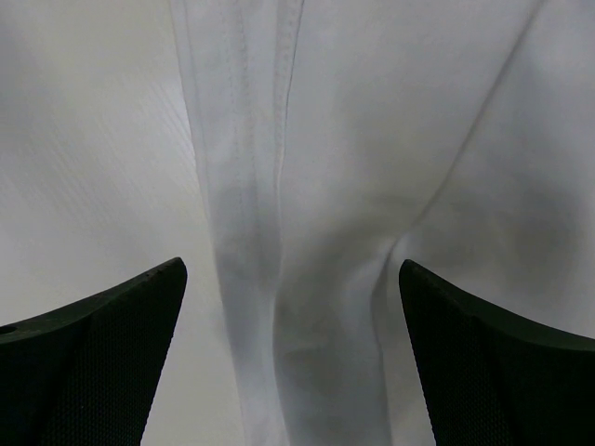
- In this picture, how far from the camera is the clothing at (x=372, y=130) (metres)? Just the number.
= 0.135
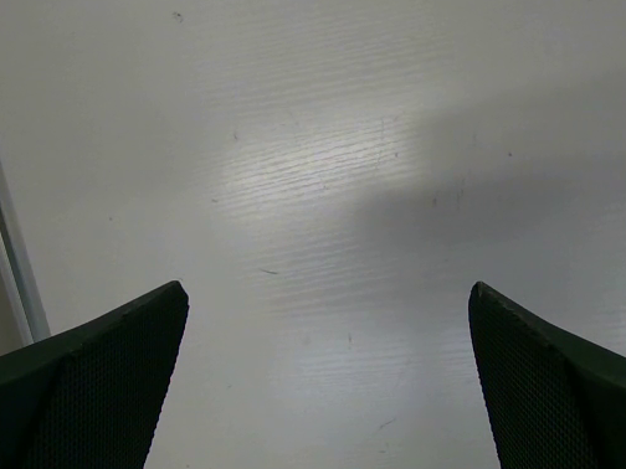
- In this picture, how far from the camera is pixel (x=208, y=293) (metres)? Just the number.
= 0.334
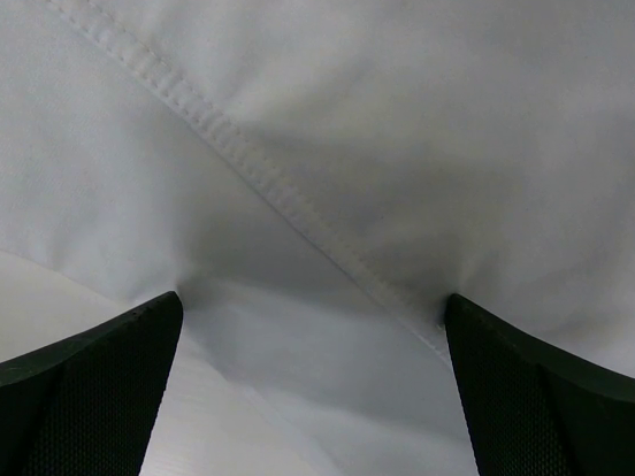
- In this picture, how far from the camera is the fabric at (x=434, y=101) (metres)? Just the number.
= 0.112
